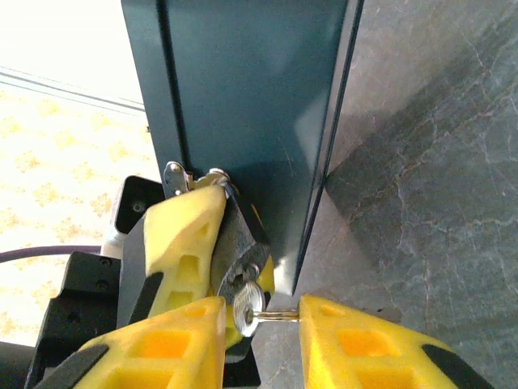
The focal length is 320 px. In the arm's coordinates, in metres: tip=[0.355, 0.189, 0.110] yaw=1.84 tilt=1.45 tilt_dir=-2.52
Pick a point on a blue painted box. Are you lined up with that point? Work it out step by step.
Blue painted box: at (244, 97)
Spot straight below the gripper: (503, 344)
Gap right in the picture ≈ 0.031 m (measured parallel to the ground, though from here the point appears left of the landing spot)
Gap up in the picture ≈ 0.059 m
Picture right, in the arm's axes = (cos(yaw), sin(yaw)) = (cos(1.84), sin(1.84)) = (-0.266, 0.964)
Picture up, in the arm's axes = (-sin(yaw), cos(yaw)) = (-0.964, -0.266)
Move = gap right · picture right + gap up · picture up = 0.031 · (-0.266, 0.964) + 0.059 · (-0.964, -0.266) = (-0.065, 0.014) m
New position = tip + move = (0.355, 0.189) + (-0.065, 0.014) = (0.290, 0.203) m
Distance to move = √((-0.065)² + 0.014²) = 0.066 m
Lined up (within 0.02 m)? 0.066 ≥ 0.02, so no
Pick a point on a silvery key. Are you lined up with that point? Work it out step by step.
Silvery key: at (249, 308)
Spot straight below the gripper: (503, 344)
Gap right in the picture ≈ -0.014 m
Gap up in the picture ≈ 0.006 m
Picture right, in the arm's axes = (cos(yaw), sin(yaw)) = (cos(1.84), sin(1.84)) = (-0.266, 0.964)
Picture up, in the arm's axes = (-sin(yaw), cos(yaw)) = (-0.964, -0.266)
Move = gap right · picture right + gap up · picture up = -0.014 · (-0.266, 0.964) + 0.006 · (-0.964, -0.266) = (-0.002, -0.015) m
New position = tip + move = (0.355, 0.189) + (-0.002, -0.015) = (0.353, 0.174) m
Distance to move = √((-0.002)² + (-0.015)²) = 0.015 m
Lined up (within 0.02 m)? 0.015 < 0.02, so yes
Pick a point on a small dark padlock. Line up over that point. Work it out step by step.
Small dark padlock: at (239, 244)
Spot straight below the gripper: (503, 344)
Gap right in the picture ≈ -0.005 m
Gap up in the picture ≈ 0.024 m
Picture right, in the arm's axes = (cos(yaw), sin(yaw)) = (cos(1.84), sin(1.84)) = (-0.266, 0.964)
Picture up, in the arm's axes = (-sin(yaw), cos(yaw)) = (-0.964, -0.266)
Move = gap right · picture right + gap up · picture up = -0.005 · (-0.266, 0.964) + 0.024 · (-0.964, -0.266) = (-0.022, -0.011) m
New position = tip + move = (0.355, 0.189) + (-0.022, -0.011) = (0.333, 0.178) m
Distance to move = √((-0.022)² + (-0.011)²) = 0.025 m
Lined up already (within 0.02 m)? 0.025 ≥ 0.02, so no
